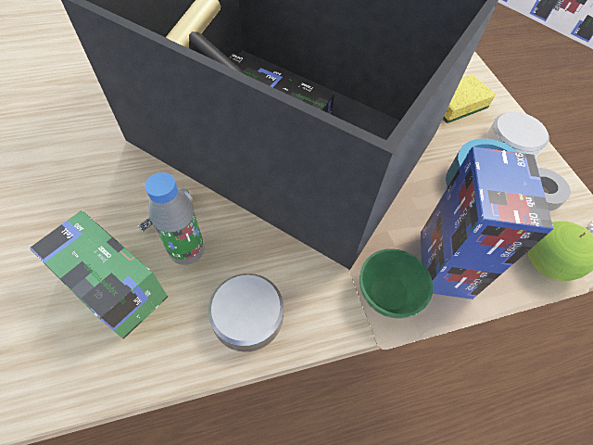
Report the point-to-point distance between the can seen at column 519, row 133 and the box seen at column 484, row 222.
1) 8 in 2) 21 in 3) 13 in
3
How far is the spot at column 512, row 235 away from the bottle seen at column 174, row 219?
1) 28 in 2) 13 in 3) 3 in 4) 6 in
2
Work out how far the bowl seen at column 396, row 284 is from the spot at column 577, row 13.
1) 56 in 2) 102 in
2
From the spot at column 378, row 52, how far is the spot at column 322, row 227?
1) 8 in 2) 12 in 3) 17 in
2
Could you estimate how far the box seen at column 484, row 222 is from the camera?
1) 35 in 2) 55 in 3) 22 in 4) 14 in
4
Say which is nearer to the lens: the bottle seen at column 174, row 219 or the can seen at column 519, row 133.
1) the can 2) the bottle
2
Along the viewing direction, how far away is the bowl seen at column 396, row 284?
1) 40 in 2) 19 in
2
